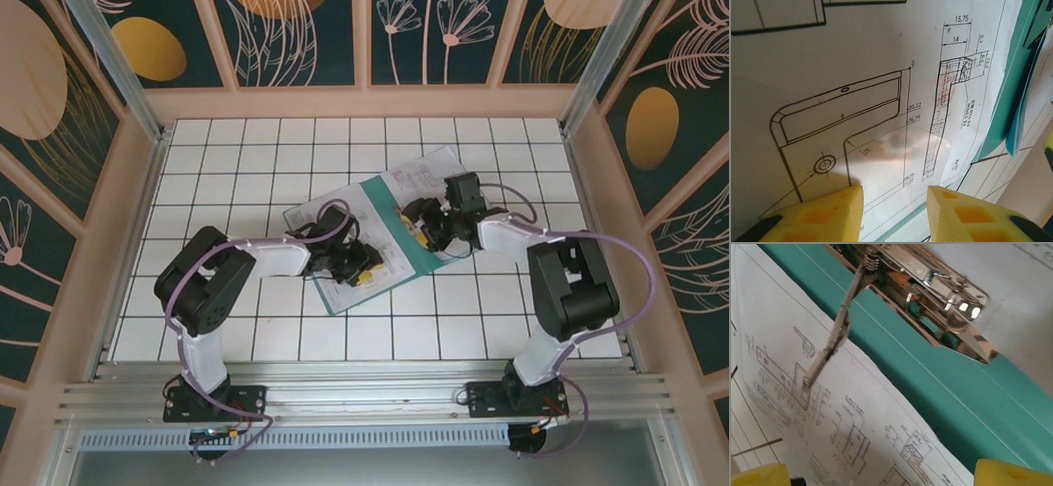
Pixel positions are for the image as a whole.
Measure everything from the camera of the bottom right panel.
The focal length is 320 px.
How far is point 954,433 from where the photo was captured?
6.09 inches

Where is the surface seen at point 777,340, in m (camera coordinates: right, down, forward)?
(-0.091, -0.019, 0.244)

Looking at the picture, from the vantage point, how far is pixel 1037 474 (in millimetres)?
80

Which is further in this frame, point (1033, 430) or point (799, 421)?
point (799, 421)

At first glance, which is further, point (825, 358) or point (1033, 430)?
point (825, 358)

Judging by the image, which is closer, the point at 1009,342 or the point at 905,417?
the point at 1009,342

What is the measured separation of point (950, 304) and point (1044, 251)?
0.039 m

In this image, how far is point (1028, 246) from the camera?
0.099m

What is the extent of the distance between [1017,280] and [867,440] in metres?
0.146

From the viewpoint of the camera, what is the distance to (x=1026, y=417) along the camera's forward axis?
0.124 meters

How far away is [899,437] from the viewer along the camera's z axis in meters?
0.184

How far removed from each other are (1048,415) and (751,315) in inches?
9.27

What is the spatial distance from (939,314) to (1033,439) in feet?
0.204

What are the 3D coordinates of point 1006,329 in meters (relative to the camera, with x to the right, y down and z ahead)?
(0.041, -0.013, 0.115)

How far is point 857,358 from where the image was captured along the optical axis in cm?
18.4

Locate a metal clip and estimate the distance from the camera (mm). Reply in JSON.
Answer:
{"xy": [910, 279], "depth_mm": 136}

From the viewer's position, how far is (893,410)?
179 mm

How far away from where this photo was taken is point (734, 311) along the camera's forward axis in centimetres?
29.1
